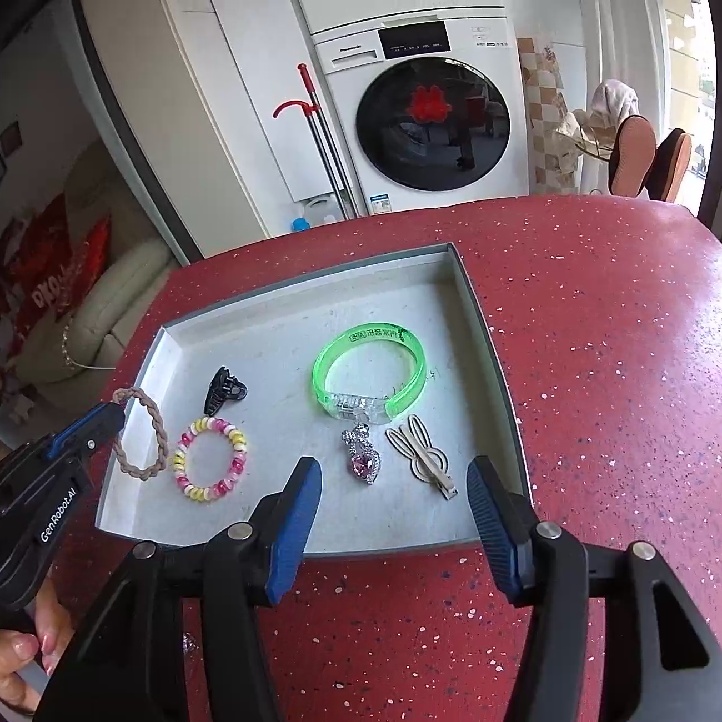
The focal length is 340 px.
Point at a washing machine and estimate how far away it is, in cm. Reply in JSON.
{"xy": [430, 117], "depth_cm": 84.1}
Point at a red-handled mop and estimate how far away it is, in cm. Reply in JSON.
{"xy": [319, 139], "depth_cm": 76.4}
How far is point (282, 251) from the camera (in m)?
0.379
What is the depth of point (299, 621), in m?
0.149
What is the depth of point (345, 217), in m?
1.160
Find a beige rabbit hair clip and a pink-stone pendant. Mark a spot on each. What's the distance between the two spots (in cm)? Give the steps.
Beige rabbit hair clip: at (421, 453), depth ≈ 18.7 cm
Pink-stone pendant: at (363, 459), depth ≈ 18.7 cm
Difference in the image plane ≈ 3.3 cm
Depth difference = 18.7 - 18.7 = 0.0 cm
Straight-line distance = sqrt(difference in the image plane^2 + depth difference^2) = sqrt(3.3^2 + 0.0^2) = 3.3 cm
